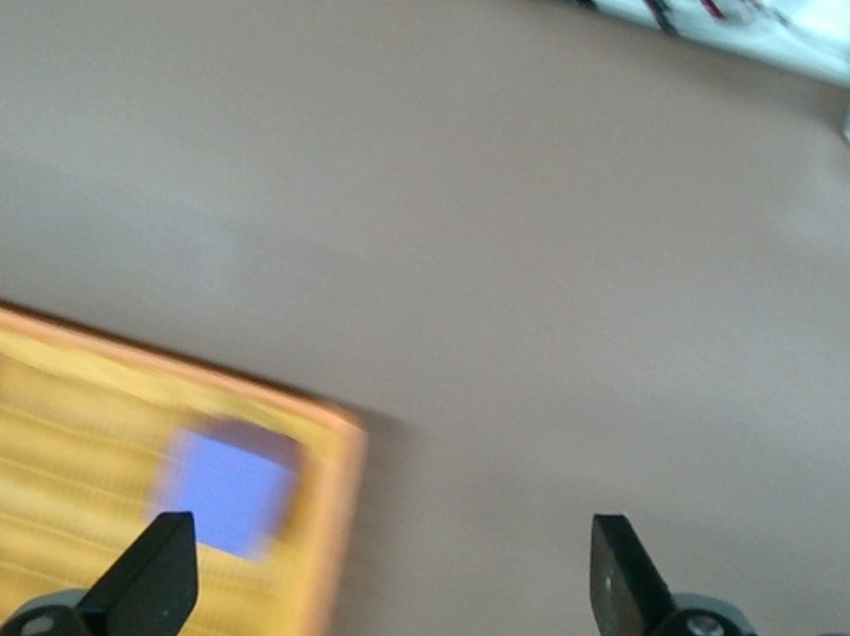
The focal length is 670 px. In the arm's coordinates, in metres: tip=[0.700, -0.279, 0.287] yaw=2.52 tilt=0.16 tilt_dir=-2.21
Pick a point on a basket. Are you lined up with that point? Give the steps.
Basket: pixel (0, 513)
Going straight down, the gripper lands at: (421, 422)
Gap right in the image ≈ -0.285 m
Gap up in the image ≈ -0.057 m
Image right, in the arm's axes = (cos(yaw), sin(yaw)) = (cos(2.52), sin(2.52)) = (-0.813, 0.582)
Image up, in the arm's axes = (-sin(yaw), cos(yaw)) = (-0.582, -0.813)
Move = gap right × image right + gap up × image up = -0.285 × (-0.813, 0.582) + (-0.057) × (-0.582, -0.813) = (0.265, -0.120) m
New position = tip + move = (0.700, -0.279) + (0.265, -0.120) = (0.965, -0.399) m
Distance to move = √(0.265² + (-0.120)²) = 0.291 m
Lined up (within 0.02 m)? 0.291 ≥ 0.02, so no
